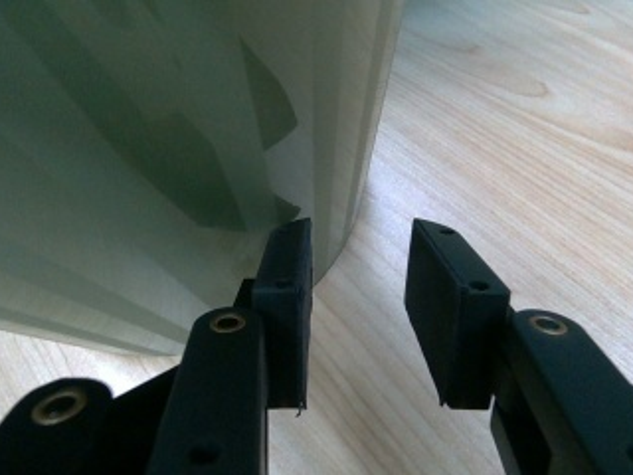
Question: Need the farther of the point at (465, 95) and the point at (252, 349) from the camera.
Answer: point at (465, 95)

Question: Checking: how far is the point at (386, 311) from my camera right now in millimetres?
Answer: 162

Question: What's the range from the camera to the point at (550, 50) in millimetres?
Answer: 216

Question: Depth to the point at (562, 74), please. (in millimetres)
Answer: 209

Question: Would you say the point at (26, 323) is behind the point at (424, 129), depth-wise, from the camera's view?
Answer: No

